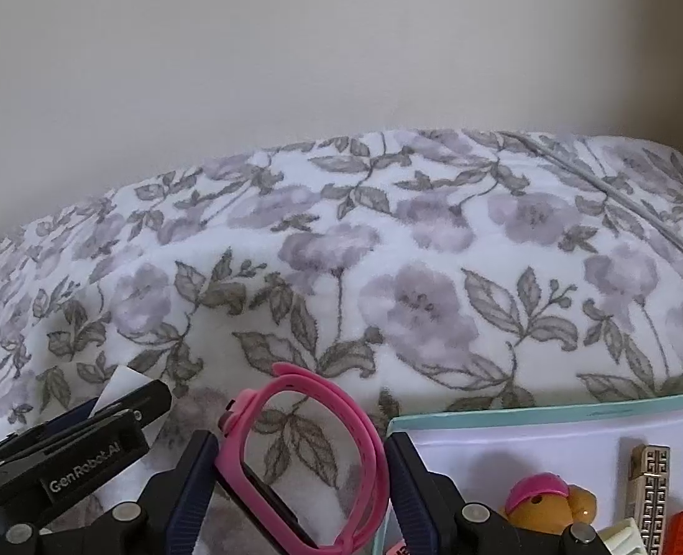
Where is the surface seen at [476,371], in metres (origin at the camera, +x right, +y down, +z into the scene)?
(0.075, 0.049, 0.196)

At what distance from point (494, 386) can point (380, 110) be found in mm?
282

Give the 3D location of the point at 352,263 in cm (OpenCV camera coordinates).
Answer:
(0.7, -1.0, 25.7)

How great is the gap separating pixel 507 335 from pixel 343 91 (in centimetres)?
27.2

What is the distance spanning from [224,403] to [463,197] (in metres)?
0.22

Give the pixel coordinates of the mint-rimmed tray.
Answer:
[563, 404]

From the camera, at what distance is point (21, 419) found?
22.5 centimetres

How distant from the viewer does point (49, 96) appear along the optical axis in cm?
33.5

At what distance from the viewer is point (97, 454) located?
4.06 inches

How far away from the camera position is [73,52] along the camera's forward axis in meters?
0.30

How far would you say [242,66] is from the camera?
0.33 meters

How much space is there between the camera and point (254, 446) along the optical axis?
0.622ft

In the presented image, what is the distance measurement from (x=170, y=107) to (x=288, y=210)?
0.660 ft

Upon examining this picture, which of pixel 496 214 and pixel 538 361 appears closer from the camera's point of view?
pixel 538 361

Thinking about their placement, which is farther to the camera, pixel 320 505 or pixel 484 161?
pixel 484 161

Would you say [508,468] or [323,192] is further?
[323,192]

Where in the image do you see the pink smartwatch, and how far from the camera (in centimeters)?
[321, 460], 18.0 centimeters

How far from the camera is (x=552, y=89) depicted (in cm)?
31.3

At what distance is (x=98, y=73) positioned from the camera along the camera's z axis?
1.061ft
